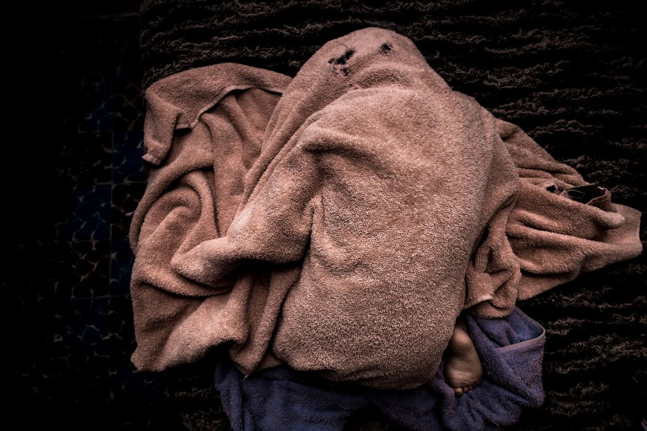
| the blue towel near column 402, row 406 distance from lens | 71.4 cm. |
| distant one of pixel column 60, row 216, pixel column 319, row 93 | Pixel column 60, row 216. |
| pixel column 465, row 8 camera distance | 81.8 cm. |
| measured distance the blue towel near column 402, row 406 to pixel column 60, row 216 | 86.0 cm. |
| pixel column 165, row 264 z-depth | 71.1 cm. |
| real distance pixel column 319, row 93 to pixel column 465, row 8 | 36.5 cm. |
